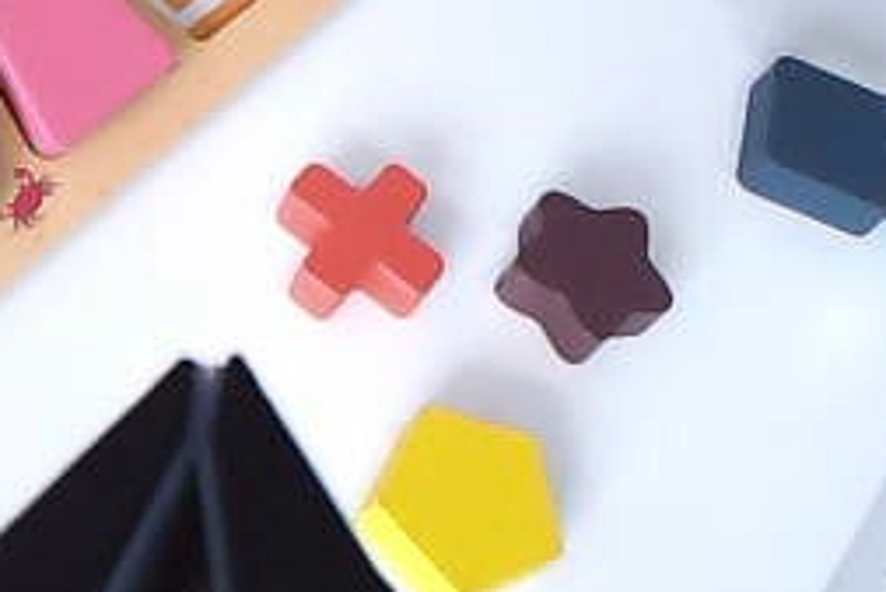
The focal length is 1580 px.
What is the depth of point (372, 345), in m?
0.33
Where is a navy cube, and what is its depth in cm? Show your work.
Position in the image: (821, 141)
Edge pixels: (797, 208), (850, 82)
Size in pixels = √((850 - 797)² + (208 - 82)²) = 137 px
True size ≈ 3.4 cm
Distance from the camera = focal length × true size / size in pixels = 1580 × 3.4 / 137 = 39.2 cm
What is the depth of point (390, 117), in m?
0.35
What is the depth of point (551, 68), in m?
0.37
